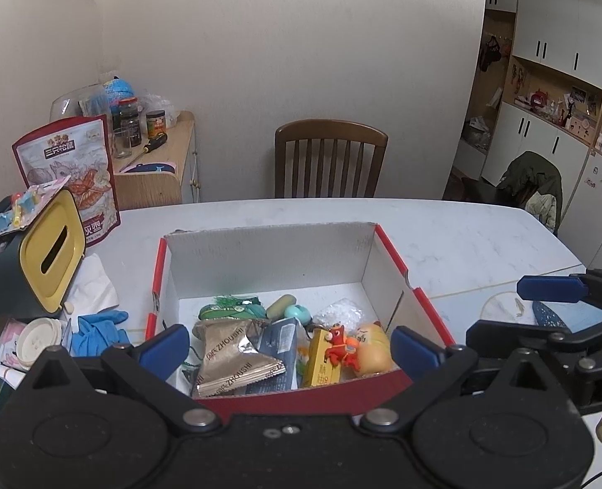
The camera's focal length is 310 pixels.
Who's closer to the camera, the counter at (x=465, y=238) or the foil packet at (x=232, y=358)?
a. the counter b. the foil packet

b

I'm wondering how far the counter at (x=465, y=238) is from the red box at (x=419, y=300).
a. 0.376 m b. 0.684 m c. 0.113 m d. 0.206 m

a

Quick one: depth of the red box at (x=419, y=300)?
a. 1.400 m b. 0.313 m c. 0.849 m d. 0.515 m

b

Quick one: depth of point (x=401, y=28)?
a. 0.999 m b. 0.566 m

a

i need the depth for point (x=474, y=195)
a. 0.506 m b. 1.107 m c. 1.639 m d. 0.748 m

c

